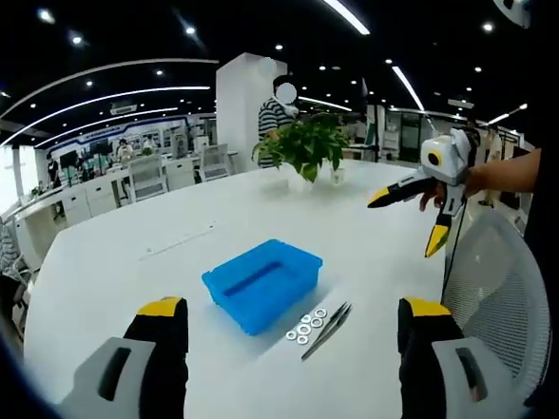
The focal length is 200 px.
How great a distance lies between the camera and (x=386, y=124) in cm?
506.2

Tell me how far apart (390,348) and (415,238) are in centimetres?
35.2

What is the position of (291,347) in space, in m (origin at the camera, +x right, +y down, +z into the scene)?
(0.013, 0.183, 0.220)

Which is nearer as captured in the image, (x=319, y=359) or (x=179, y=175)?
(x=319, y=359)

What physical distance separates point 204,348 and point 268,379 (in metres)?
0.10

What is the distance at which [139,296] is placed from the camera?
0.29 m

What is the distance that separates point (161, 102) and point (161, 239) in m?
6.06

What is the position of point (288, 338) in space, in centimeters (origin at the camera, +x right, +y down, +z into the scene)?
(1.0, 17.7, 23.4)

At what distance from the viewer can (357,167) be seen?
1.45 m

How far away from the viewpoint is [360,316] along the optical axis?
256 mm

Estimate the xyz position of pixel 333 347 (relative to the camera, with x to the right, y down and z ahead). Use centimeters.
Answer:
(6.8, 18.3, 21.3)

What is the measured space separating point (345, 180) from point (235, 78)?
310.6 cm

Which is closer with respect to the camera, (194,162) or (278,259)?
(278,259)

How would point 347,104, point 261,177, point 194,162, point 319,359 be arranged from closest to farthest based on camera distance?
point 319,359
point 261,177
point 194,162
point 347,104

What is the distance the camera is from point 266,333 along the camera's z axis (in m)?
0.24

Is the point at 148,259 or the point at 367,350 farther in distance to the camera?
the point at 148,259

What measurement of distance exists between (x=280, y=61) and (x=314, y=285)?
167.24 inches

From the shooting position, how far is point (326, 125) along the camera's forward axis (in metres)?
0.77

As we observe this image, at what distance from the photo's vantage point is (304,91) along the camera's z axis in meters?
4.70

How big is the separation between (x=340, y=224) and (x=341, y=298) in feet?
0.95

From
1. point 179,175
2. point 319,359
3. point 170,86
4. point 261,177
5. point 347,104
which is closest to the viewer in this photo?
point 319,359

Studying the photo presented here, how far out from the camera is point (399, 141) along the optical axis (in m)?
4.98

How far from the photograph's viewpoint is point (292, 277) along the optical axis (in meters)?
0.36
